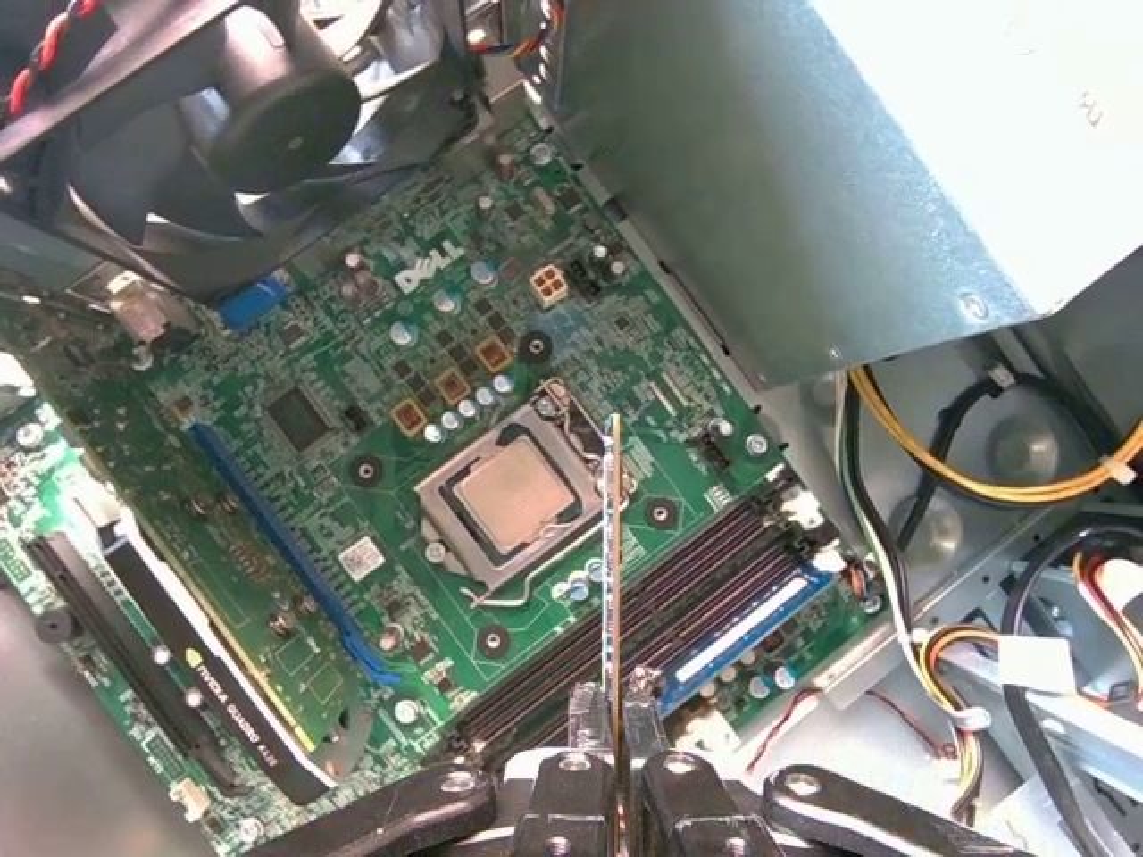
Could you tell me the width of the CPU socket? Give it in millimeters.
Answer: I'd estimate 67 millimeters.
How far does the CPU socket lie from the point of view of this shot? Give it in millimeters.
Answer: 248 millimeters, roughly.
